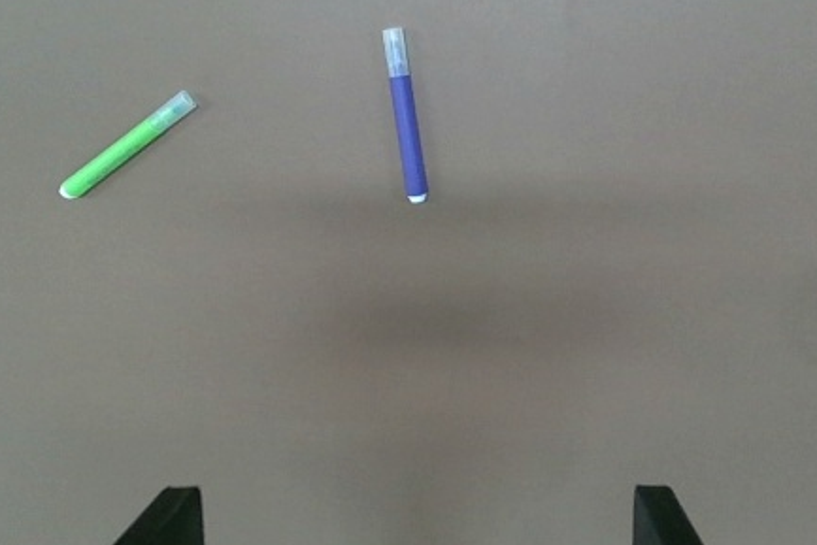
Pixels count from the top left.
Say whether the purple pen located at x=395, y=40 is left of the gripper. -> yes
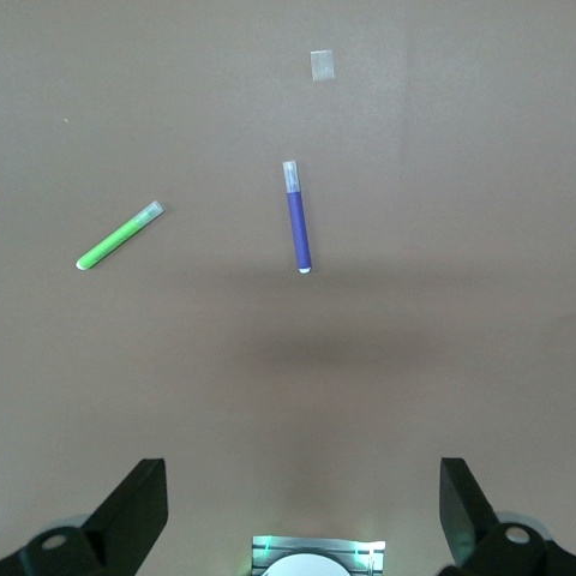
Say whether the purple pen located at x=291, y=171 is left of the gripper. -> yes
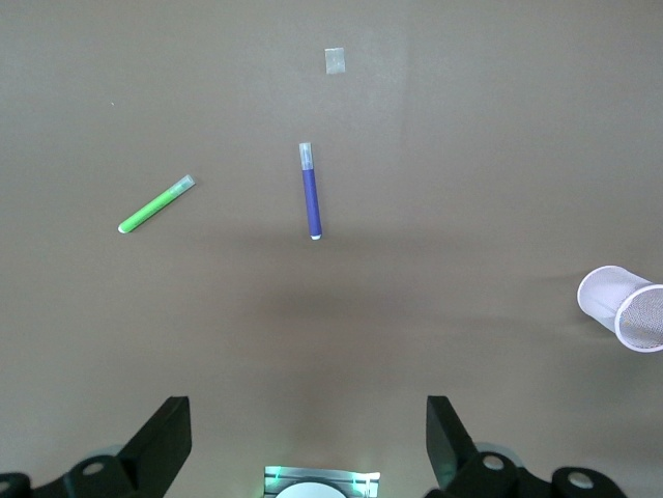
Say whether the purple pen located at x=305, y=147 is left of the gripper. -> yes
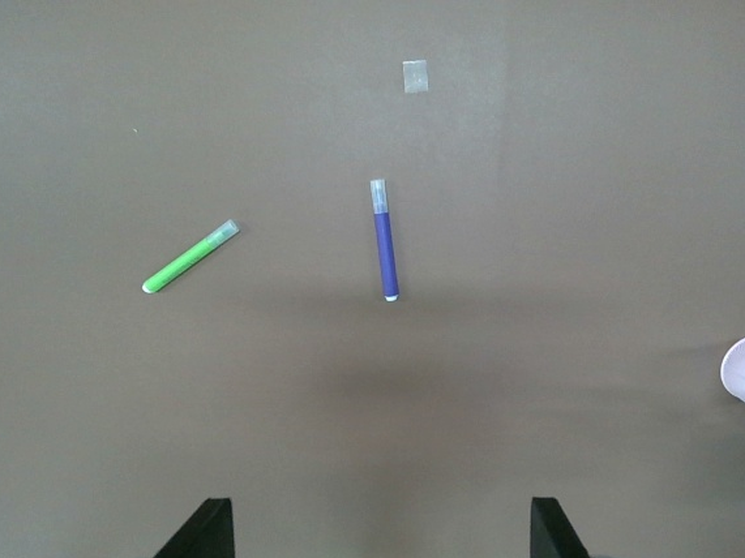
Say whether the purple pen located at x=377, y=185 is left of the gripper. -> yes
